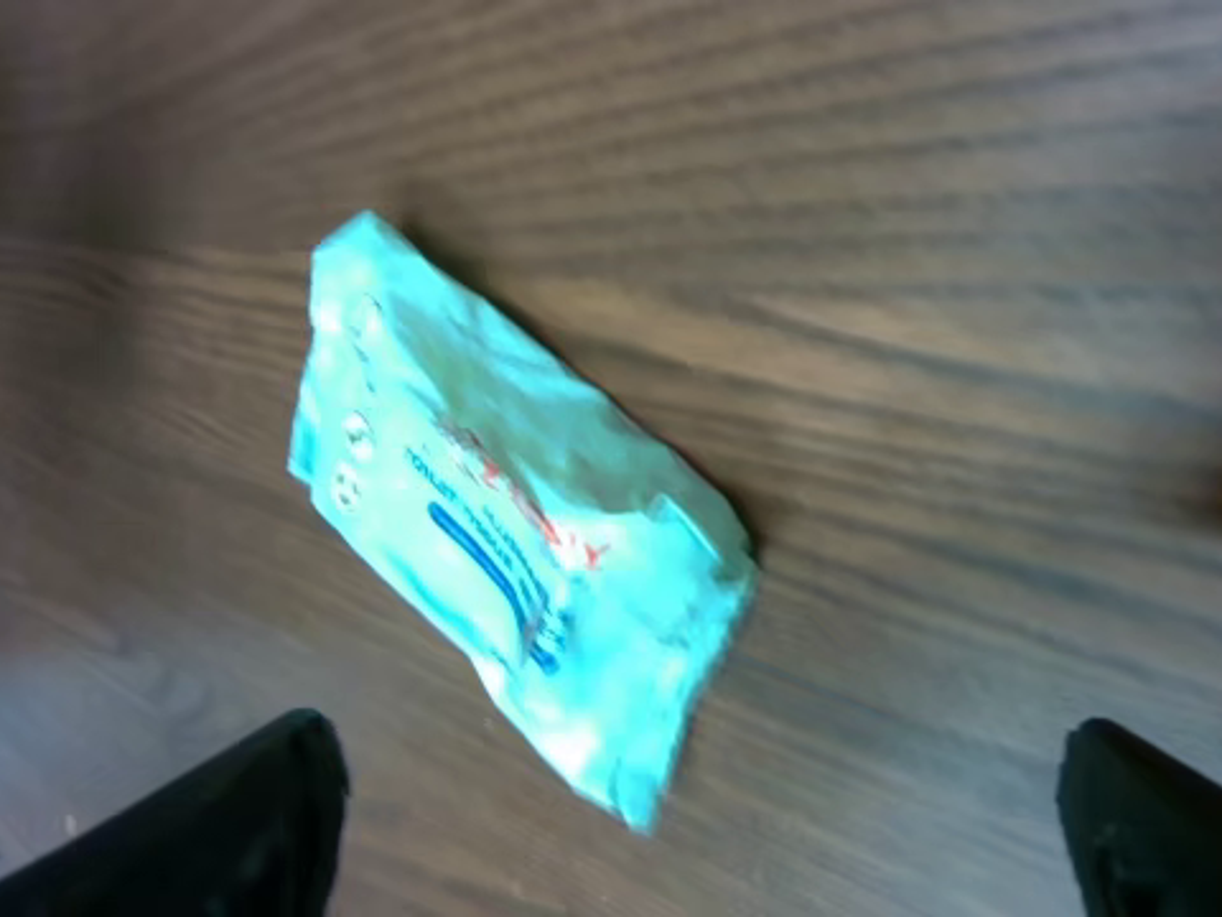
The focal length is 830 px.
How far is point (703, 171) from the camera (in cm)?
15.2
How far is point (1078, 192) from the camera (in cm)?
11.9
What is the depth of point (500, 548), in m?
0.16
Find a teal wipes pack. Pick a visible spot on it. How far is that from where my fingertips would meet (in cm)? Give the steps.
Where the fingertips would meet: at (719, 758), depth ≈ 9.5 cm
Teal wipes pack: at (533, 520), depth ≈ 15.3 cm
Ahead = object depth - fingertip depth = 15.3 - 9.5 = 5.8 cm
Right of the fingertips ≈ -3.5 cm
Down from the fingertips ≈ -2.3 cm
Total distance = √(ahead² + right² + down²) = √(5.8² + (-3.5)² + (-2.3)²) = 7.2 cm
